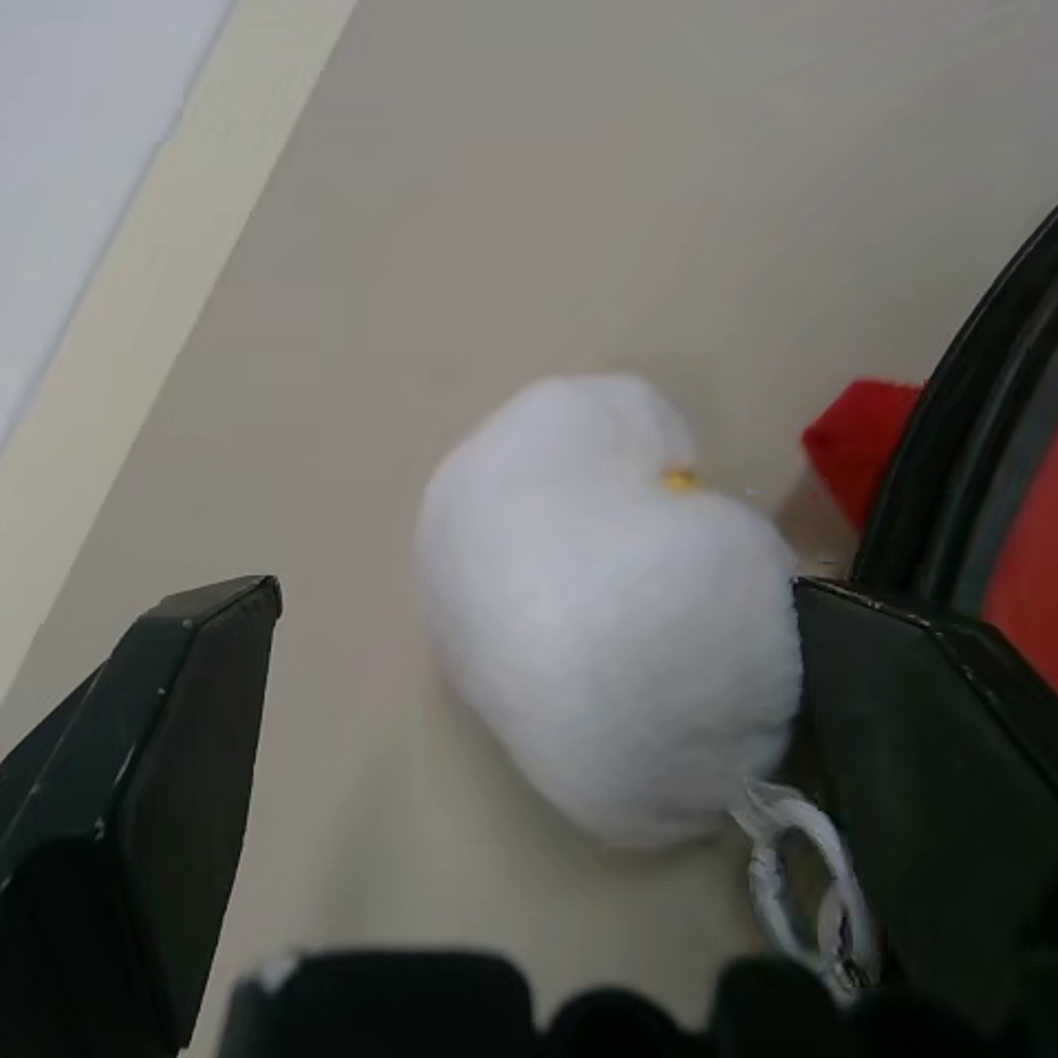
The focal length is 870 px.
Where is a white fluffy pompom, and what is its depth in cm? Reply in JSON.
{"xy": [609, 664], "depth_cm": 10.4}
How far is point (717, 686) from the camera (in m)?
0.103
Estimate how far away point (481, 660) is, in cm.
11.2
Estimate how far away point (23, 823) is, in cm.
6.0
